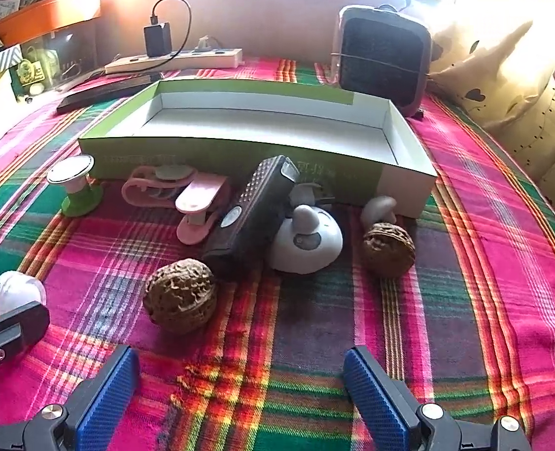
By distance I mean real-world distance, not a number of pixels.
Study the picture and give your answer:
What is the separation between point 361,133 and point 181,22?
53.3 cm

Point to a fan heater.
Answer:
(384, 59)

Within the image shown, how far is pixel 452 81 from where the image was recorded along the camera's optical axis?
0.480 meters

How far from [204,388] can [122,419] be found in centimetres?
3.6

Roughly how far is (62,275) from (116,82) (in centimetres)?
38.2

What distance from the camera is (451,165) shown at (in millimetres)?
270

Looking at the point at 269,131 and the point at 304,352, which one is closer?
the point at 304,352

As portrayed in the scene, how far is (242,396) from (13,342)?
9.7 centimetres

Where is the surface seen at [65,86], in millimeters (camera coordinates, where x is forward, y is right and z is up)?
(477, -426, 315)

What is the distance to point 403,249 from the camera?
14.1 centimetres

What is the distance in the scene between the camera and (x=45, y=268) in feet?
0.444

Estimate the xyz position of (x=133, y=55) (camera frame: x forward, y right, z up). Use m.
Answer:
(0.589, -0.324, 0.425)

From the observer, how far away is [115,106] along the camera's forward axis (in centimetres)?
32.6

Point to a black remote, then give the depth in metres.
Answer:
(251, 212), 0.135 metres

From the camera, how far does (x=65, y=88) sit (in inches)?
18.51

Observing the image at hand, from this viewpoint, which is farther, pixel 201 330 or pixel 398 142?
pixel 398 142

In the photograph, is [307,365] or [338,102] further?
[338,102]

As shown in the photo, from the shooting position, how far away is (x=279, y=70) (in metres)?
0.472

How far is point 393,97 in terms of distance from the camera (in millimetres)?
323

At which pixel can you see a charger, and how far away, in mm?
[157,39], 449 mm

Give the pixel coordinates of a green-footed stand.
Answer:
[76, 185]

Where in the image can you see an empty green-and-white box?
[256,136]

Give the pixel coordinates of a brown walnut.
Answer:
[181,301]
